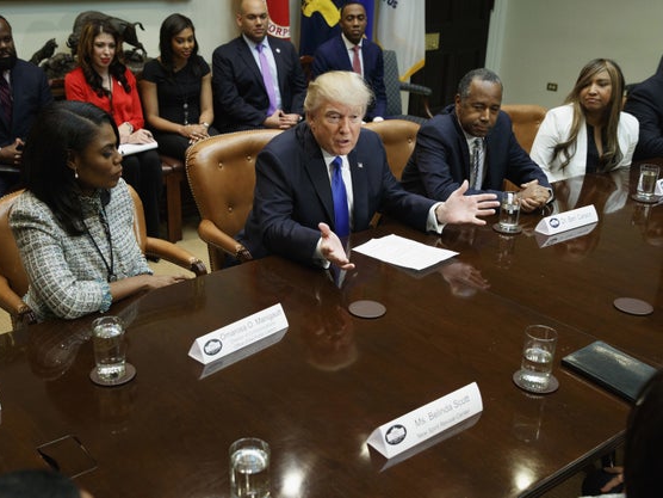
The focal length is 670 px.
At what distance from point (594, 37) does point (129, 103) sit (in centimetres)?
446

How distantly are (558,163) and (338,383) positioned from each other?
2.17m

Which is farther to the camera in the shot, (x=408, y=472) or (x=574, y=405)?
(x=574, y=405)

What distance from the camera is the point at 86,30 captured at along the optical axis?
378 cm

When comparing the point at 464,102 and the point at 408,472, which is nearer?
the point at 408,472

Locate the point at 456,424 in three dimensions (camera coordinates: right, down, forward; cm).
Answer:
(23, 32, 123)

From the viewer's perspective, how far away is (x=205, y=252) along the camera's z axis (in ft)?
13.0

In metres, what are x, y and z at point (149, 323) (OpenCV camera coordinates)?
(-0.42, 0.17, 1.55)

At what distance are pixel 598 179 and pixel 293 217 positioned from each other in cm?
145

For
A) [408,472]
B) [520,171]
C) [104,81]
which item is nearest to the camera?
[408,472]

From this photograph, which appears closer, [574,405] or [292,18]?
[574,405]

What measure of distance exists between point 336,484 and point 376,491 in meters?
0.06

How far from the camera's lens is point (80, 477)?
106cm

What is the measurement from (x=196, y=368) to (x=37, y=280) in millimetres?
596

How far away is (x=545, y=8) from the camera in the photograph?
6.63 m

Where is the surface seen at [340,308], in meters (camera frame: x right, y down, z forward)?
(0.02, 0.14, 1.64)

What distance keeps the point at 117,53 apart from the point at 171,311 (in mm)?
2817

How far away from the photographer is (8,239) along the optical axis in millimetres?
1969

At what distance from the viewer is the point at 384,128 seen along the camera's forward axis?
3055mm

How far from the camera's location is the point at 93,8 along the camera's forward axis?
4.29 m

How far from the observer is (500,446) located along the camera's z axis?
1170mm

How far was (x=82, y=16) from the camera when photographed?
4088 mm

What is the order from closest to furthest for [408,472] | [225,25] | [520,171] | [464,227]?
[408,472] < [464,227] < [520,171] < [225,25]
